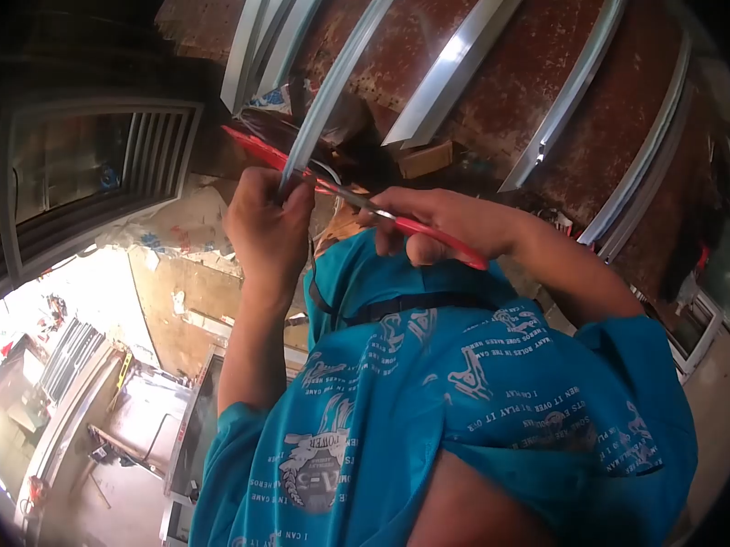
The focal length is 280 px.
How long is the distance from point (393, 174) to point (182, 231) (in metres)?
1.073

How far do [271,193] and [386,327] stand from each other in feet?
0.553

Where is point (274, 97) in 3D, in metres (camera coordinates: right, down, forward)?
(-0.225, -0.449, 0.586)

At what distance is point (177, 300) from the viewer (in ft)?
4.866

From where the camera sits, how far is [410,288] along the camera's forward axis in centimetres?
31.9

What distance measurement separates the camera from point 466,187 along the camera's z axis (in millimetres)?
1238

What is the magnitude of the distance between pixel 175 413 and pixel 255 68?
2.486 m

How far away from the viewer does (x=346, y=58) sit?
0.208 m

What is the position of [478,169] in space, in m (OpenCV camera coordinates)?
(0.540, -0.485, 1.180)

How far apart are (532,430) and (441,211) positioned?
0.189 metres

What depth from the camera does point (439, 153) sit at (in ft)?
3.386

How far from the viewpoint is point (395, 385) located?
20.8cm

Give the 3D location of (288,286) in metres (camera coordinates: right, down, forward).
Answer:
(-0.074, 0.012, 0.265)

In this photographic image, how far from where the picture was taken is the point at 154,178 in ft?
3.518

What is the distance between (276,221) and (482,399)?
8.56 inches

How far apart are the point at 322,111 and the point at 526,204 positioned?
1434mm

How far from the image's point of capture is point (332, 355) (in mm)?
286

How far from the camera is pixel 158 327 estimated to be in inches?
62.75
